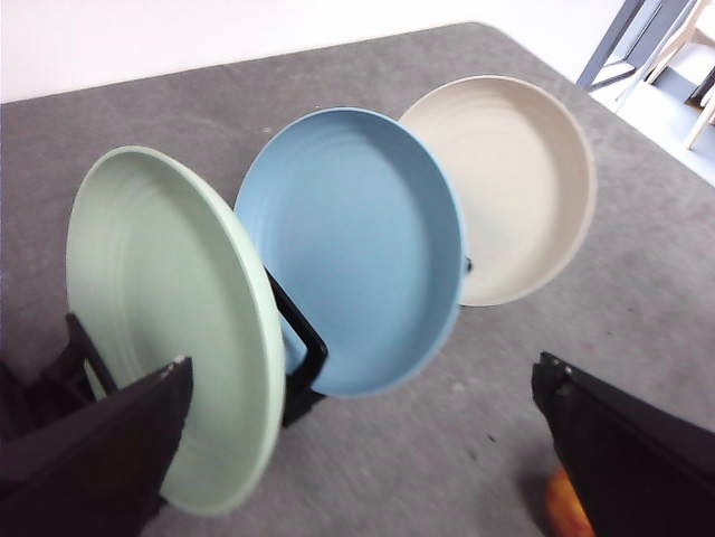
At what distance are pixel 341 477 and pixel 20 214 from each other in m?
0.350

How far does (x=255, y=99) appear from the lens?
0.614m

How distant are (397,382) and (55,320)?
26.4 cm

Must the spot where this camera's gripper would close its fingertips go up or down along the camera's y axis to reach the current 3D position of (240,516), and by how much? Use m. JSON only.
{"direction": "down", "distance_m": 0.135}

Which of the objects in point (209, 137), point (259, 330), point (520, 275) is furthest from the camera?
point (209, 137)

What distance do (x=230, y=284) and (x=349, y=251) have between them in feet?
0.409

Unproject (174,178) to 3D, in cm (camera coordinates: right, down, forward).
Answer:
(-10.0, -4.8, 26.7)

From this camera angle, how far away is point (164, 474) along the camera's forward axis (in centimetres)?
7.8

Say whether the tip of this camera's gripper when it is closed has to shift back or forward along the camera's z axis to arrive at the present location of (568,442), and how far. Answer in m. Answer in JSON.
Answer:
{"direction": "back", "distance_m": 0.046}

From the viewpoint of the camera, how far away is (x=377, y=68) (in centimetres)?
72.9

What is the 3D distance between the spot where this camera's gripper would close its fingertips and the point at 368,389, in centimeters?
22.4

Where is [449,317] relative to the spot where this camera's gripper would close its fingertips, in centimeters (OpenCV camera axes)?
(5.2, 0.3, 17.9)

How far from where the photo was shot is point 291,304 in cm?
35.5

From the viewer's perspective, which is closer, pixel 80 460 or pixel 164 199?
pixel 80 460

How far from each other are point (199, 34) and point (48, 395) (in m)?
0.454

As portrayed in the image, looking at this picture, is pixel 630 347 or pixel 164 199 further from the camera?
pixel 630 347

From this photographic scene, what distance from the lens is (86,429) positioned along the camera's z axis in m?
0.074

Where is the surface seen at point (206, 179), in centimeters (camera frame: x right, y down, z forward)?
(-16.1, -9.1, 51.4)

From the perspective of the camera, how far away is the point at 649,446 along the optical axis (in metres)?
0.074

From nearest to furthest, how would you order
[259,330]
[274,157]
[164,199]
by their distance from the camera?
[259,330], [164,199], [274,157]

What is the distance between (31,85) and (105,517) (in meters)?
0.596

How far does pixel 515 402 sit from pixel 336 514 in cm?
28.8

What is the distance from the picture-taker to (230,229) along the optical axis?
23.0cm

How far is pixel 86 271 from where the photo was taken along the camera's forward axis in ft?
1.090

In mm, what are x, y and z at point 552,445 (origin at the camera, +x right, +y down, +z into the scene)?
(31, 30, 86)

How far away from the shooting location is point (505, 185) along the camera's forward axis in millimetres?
458
